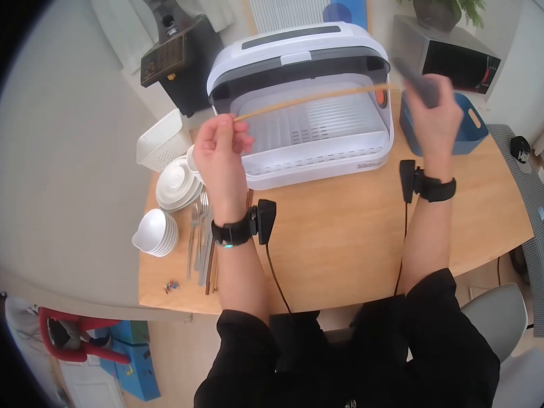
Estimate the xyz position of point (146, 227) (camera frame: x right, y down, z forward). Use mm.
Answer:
(-319, 58, 456)

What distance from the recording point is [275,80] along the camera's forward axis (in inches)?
17.62

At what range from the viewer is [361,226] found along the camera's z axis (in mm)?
399

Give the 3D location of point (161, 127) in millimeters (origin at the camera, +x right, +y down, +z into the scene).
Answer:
(-367, -239, 579)

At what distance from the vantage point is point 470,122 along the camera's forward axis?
343 millimetres

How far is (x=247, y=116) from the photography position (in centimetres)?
25.9

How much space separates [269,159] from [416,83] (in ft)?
1.145

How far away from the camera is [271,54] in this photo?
29.5 centimetres

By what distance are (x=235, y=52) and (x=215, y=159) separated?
0.216 meters

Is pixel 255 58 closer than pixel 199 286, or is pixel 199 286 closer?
pixel 255 58

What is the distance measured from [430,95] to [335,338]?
0.642 m

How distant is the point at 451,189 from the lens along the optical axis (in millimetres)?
224

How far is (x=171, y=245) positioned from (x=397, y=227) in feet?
1.651

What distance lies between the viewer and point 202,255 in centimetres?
47.2

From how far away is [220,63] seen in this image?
1.034ft

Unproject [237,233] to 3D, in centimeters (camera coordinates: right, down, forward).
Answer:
(-4.8, 4.0, 28.8)

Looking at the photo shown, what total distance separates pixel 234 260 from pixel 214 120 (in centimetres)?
20.6

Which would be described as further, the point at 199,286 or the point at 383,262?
the point at 199,286

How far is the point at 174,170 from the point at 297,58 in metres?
0.459

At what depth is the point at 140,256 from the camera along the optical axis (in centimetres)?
50.1
